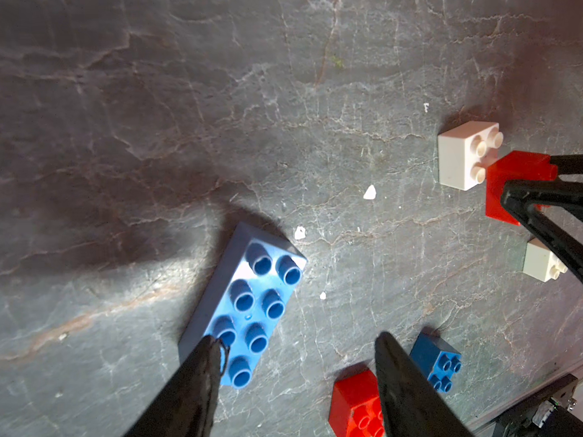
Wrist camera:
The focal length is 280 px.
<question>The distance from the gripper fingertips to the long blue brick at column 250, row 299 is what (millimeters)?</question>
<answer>approximately 33 millimeters</answer>
